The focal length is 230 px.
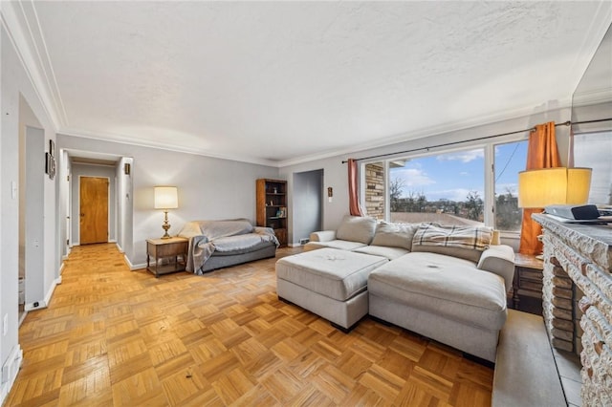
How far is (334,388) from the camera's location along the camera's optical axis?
54.2 inches

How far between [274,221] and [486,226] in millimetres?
4399

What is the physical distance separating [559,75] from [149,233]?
566cm

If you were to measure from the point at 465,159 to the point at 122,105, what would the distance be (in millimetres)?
4465

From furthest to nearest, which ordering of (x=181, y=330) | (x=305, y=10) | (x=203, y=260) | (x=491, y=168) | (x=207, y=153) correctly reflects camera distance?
(x=207, y=153) > (x=203, y=260) > (x=491, y=168) > (x=181, y=330) > (x=305, y=10)

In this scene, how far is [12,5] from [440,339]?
11.5ft

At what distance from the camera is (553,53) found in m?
1.69

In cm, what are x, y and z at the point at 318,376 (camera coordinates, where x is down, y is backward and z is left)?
(113, -147, -8)

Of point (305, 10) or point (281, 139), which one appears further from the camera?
point (281, 139)

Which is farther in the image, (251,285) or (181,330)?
(251,285)

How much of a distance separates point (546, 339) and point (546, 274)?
1.63 ft

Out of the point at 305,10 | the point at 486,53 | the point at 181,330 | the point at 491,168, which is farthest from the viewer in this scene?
the point at 491,168

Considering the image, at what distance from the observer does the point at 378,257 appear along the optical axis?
262 centimetres

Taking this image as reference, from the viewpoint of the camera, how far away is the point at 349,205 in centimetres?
442

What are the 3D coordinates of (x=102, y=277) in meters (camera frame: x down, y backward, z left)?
(1.12, -3.40, 3.07)

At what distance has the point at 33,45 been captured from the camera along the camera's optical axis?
1.58 metres

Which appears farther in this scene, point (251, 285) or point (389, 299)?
point (251, 285)

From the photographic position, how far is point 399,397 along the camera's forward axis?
131 cm

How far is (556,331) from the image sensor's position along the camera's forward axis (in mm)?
1515

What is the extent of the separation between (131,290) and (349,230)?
3.22m

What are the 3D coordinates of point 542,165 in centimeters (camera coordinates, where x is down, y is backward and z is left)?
(-42, -248, -261)

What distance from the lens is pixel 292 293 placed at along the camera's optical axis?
2.43m

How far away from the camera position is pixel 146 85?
2.11 m
